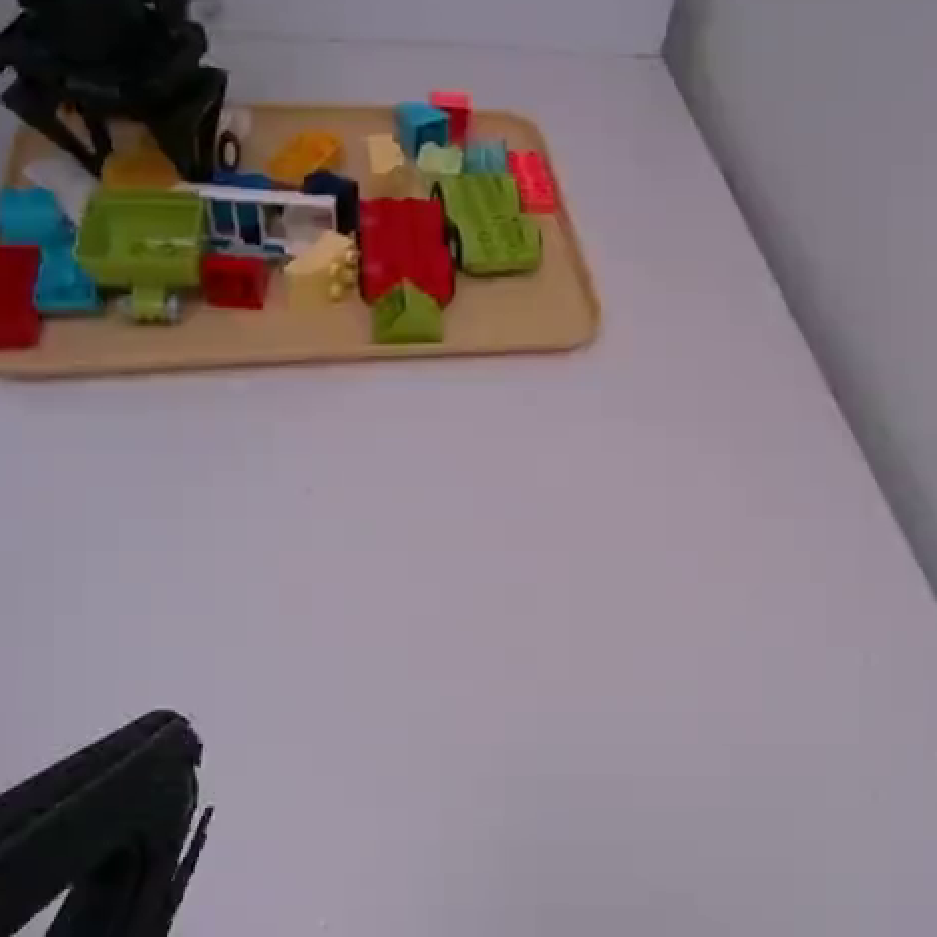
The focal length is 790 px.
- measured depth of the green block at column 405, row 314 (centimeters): 48.4
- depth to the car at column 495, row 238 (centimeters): 54.4
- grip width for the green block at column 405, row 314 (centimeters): 4.3
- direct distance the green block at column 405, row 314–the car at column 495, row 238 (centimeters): 10.1
